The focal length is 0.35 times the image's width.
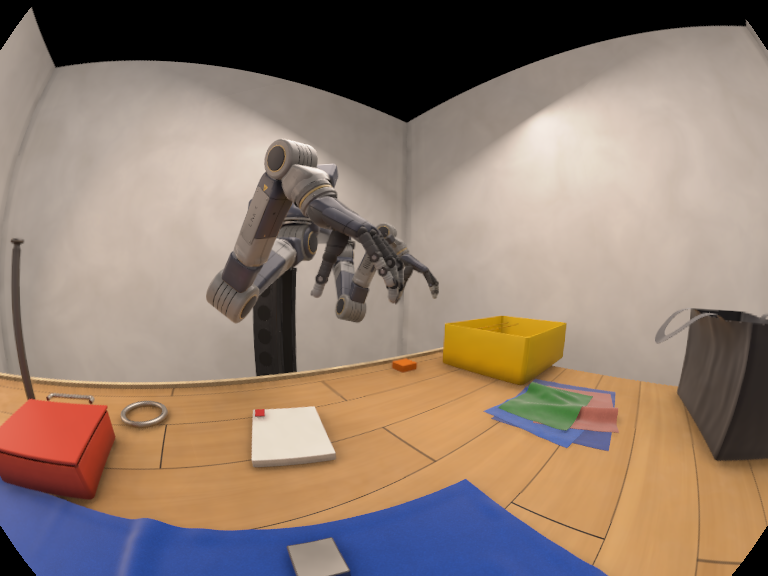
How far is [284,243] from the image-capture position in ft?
2.162

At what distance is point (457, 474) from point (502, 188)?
157.0cm

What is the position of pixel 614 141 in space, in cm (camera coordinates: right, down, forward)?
(115.4, -73.4, 87.1)

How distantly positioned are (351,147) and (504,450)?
204.7 centimetres

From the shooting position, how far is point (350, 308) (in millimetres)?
932

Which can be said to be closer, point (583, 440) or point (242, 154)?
point (583, 440)

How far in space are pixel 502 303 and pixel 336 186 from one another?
134.3 cm

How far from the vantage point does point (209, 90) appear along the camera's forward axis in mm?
1183

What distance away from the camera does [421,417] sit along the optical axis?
475 millimetres

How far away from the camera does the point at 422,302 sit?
2031mm

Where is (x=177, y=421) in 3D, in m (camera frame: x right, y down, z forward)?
(-0.366, 0.237, 0.343)

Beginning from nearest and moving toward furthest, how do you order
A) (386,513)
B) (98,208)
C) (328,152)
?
(386,513) < (98,208) < (328,152)

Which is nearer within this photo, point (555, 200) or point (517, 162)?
point (555, 200)

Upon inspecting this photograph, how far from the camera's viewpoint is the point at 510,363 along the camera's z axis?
0.632m

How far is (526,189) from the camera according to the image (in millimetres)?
1334

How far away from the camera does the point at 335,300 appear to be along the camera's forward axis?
6.054 ft

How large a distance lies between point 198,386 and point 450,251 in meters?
1.654

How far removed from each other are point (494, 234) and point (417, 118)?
1.325 m

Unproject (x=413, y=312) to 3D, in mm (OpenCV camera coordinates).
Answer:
(230, 191, 2111)

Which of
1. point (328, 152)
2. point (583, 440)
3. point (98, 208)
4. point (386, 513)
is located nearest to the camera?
point (386, 513)

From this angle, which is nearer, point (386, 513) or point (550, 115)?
point (386, 513)

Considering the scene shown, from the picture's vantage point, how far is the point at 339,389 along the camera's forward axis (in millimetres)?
602

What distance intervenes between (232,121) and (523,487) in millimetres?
2049
